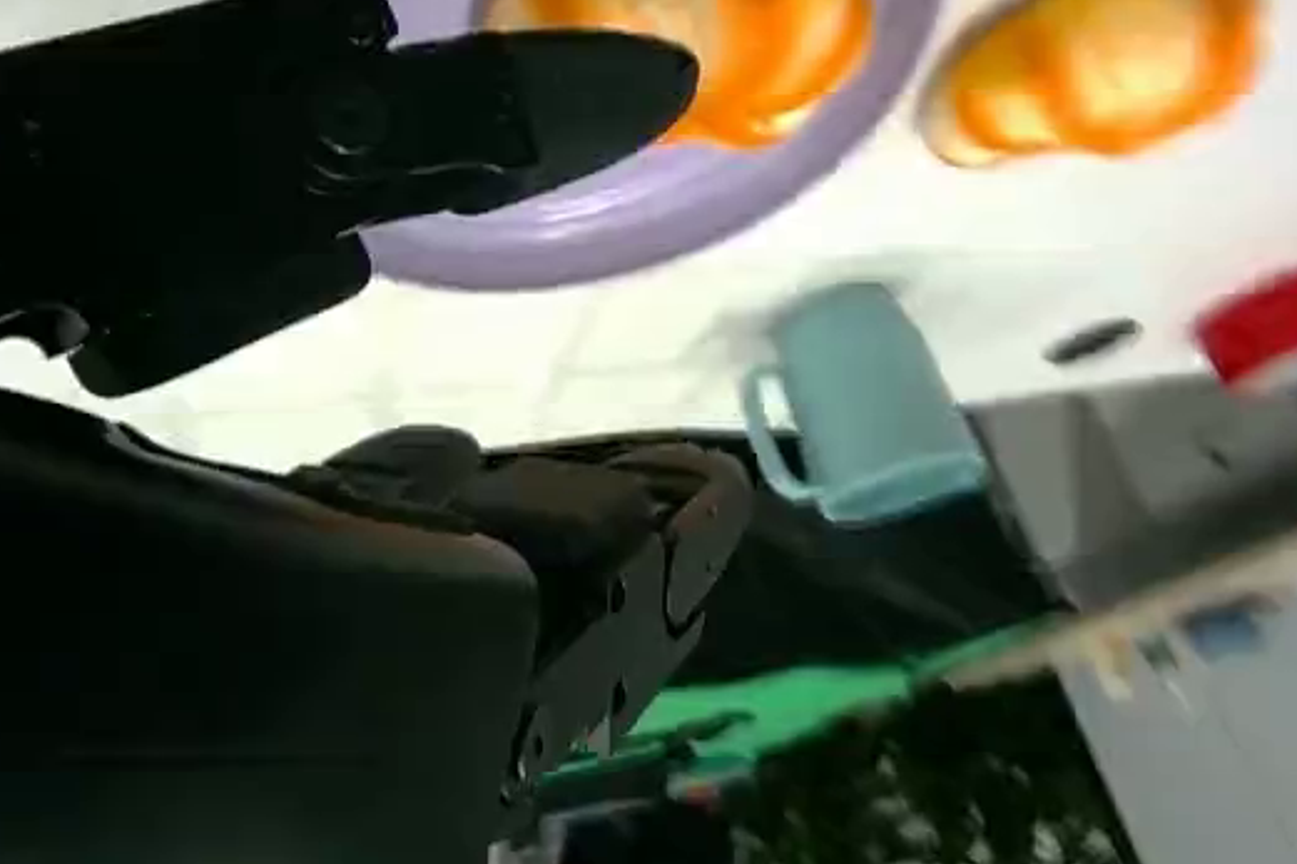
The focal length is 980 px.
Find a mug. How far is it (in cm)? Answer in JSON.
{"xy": [887, 439], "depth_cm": 42.6}
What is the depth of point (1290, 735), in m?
1.961
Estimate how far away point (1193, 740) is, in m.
2.188
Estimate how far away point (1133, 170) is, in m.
0.428
